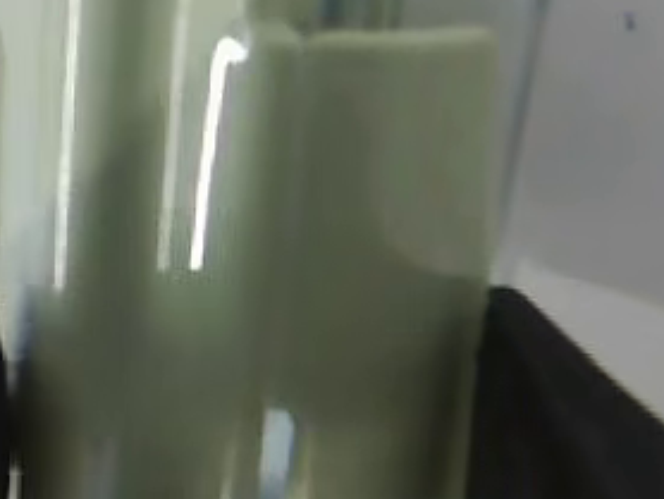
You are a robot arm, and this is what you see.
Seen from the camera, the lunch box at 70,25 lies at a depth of 9.7 cm.
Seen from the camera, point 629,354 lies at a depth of 13.6 cm.
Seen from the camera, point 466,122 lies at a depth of 10.0 cm.
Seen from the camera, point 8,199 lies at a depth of 11.2 cm.
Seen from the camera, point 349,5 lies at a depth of 9.1 cm.
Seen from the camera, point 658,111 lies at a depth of 12.7 cm.
